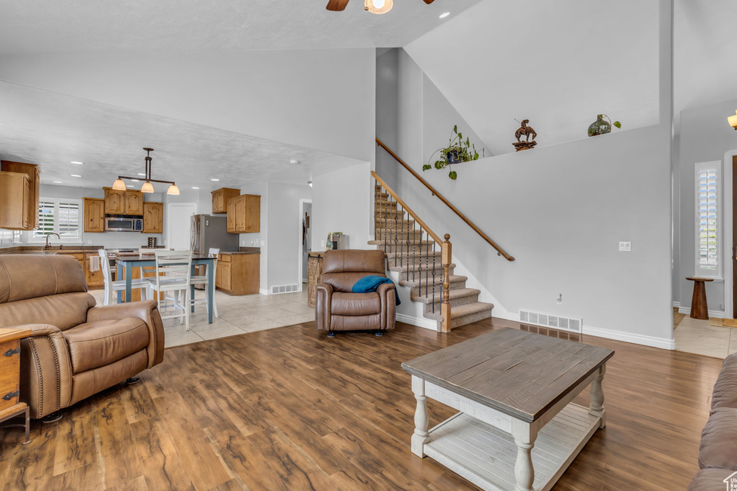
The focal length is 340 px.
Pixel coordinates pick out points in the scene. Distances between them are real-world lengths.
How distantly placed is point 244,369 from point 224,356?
0.47 meters

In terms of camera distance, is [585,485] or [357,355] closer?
[585,485]

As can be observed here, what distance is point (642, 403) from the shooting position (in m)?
2.39

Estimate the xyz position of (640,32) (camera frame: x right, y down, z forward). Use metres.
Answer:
(3.10, -2.43, 3.88)

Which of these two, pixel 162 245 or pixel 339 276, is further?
pixel 162 245

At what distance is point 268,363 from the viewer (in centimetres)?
320

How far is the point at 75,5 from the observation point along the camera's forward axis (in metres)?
2.43

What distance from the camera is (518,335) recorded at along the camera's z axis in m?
2.50

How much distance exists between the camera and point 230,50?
3918 millimetres

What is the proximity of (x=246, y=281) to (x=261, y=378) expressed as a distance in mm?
4665

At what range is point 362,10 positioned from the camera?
373cm

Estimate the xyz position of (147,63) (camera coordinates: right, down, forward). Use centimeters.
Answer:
(-222, -183, 343)

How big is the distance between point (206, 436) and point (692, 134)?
7151 mm

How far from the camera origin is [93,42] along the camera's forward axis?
2.98 m

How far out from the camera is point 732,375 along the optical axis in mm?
1757

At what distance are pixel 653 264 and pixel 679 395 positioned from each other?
5.67ft

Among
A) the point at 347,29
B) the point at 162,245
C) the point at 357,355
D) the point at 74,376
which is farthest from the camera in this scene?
the point at 162,245

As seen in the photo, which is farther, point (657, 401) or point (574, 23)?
point (574, 23)

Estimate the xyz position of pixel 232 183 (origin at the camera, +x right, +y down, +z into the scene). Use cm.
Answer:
(-292, -134, 734)

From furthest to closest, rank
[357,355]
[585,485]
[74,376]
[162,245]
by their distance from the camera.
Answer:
[162,245] → [357,355] → [74,376] → [585,485]

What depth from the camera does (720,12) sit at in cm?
367

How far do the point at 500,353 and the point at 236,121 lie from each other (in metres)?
3.67

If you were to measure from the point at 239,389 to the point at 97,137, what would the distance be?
12.0 ft
